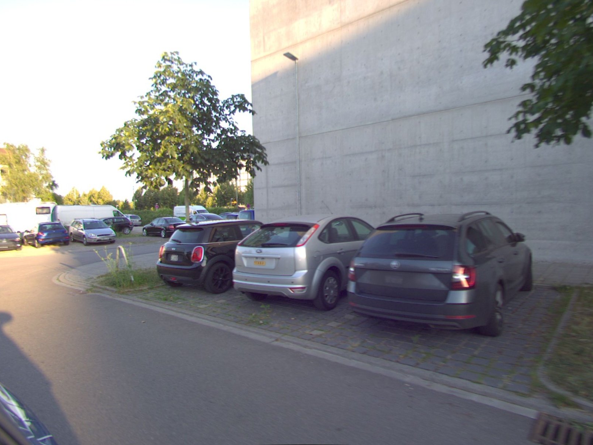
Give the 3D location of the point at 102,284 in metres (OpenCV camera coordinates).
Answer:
(-4.57, 1.43, 8.89)

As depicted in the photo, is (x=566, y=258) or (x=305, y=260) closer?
(x=305, y=260)

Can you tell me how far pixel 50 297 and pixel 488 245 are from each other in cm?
825

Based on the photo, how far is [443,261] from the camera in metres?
3.85

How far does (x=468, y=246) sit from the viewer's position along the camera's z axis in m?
3.96

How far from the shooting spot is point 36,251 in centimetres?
2093

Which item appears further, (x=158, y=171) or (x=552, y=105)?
(x=158, y=171)

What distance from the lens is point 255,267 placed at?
19.0 feet

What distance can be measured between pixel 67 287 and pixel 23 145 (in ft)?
180

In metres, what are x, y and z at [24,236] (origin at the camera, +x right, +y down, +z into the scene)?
(-17.02, 0.87, 23.70)

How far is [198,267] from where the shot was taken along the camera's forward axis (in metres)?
7.21

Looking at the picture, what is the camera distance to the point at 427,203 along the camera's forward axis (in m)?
11.0

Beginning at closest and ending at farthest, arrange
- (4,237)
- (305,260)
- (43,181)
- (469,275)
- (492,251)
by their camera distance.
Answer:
(469,275) < (492,251) < (305,260) < (4,237) < (43,181)

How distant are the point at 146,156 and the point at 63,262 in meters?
8.99

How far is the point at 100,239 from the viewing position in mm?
22912

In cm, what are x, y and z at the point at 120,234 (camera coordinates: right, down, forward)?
(-1372, 89, 2930)

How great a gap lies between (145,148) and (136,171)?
57 centimetres

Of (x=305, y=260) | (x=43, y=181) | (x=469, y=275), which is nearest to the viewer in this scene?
(x=469, y=275)

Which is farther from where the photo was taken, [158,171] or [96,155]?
[96,155]

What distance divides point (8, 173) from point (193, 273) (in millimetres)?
59180

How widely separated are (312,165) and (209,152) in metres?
5.32

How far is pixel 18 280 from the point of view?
10.7 meters

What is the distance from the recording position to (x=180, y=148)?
9.18m
